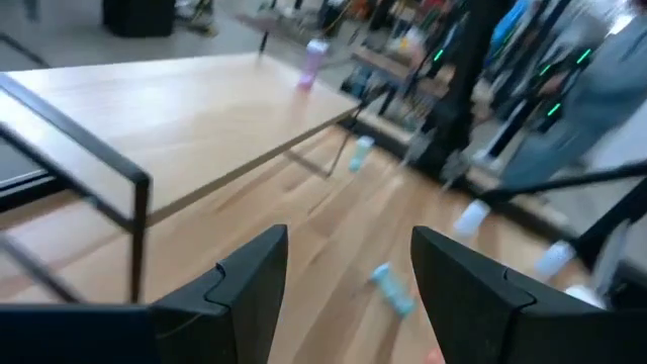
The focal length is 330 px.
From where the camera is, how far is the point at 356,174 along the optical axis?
0.638 metres

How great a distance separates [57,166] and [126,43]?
3.269m

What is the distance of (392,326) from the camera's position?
383mm

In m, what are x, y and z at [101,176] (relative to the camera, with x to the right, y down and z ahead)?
(-0.145, -0.006, 0.210)

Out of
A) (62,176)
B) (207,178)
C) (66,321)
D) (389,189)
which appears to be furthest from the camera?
(389,189)

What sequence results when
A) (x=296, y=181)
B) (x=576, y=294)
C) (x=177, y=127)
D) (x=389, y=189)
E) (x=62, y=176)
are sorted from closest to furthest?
(x=62, y=176), (x=177, y=127), (x=576, y=294), (x=296, y=181), (x=389, y=189)

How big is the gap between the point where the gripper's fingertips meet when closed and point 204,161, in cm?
19.0

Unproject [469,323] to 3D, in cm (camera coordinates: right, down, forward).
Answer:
(3.2, 3.1, 7.2)

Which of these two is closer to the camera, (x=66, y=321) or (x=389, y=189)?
(x=66, y=321)

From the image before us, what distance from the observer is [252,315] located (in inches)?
2.73

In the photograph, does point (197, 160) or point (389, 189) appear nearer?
point (197, 160)

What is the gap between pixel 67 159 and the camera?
21.2 cm

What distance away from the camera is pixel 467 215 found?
583 mm

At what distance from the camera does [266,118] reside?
14.15 inches

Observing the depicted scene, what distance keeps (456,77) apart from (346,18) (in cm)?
376.6

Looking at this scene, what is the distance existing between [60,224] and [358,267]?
34.3 cm

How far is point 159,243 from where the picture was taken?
36.2 cm

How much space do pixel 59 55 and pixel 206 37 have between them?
5.311 feet

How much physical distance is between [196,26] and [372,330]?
412.7 cm

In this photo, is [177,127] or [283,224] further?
[283,224]

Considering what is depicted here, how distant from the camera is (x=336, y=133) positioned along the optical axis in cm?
75.9

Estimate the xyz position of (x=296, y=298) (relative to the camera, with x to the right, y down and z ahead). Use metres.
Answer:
(-0.033, 0.128, 0.368)

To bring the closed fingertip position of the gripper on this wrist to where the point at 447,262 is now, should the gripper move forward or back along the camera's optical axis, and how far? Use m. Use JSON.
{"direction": "back", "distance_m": 0.028}

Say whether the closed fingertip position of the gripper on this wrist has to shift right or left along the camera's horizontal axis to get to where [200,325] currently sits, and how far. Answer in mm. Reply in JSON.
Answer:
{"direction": "left", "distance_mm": 28}

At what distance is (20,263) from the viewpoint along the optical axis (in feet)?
0.964

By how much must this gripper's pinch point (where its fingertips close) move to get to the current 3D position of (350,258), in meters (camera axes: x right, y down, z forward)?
(0.023, 0.081, 0.339)
